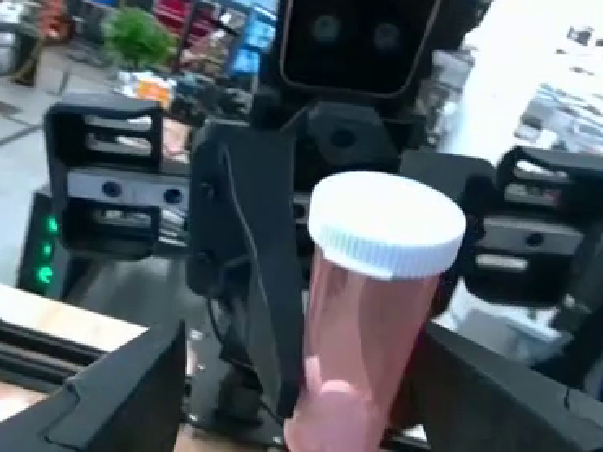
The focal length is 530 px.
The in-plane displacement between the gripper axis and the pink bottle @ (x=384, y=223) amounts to 0.011 meters to the right and 0.030 meters up.
